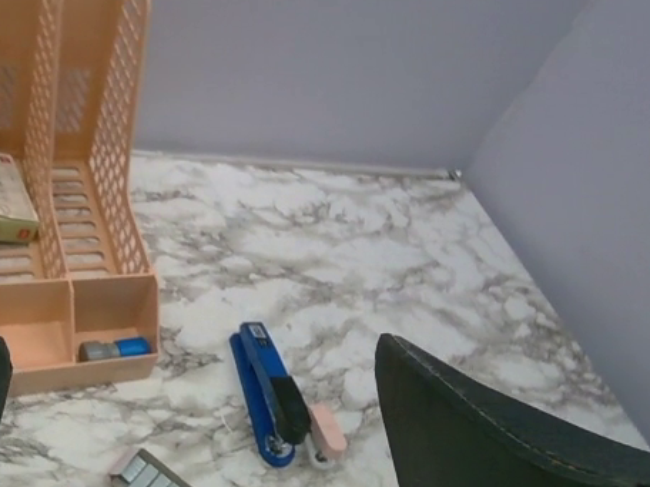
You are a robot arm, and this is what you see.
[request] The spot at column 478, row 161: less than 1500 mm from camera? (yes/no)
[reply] yes
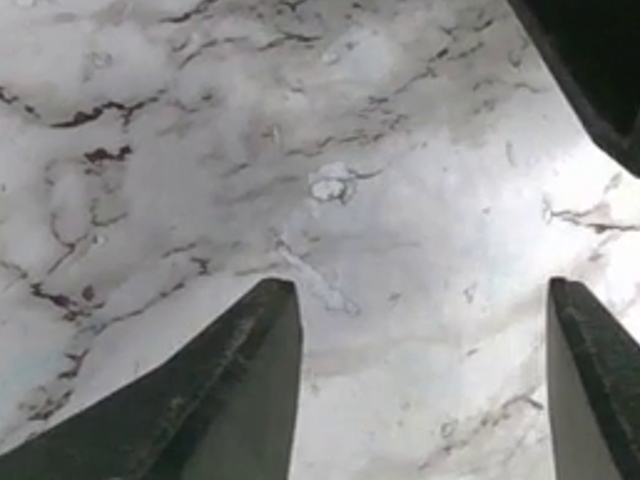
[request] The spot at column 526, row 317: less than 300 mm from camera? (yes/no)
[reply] yes
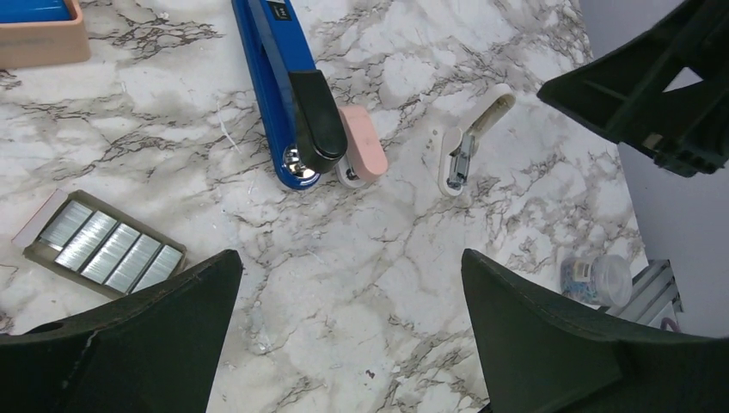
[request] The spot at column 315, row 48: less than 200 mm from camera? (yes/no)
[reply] no
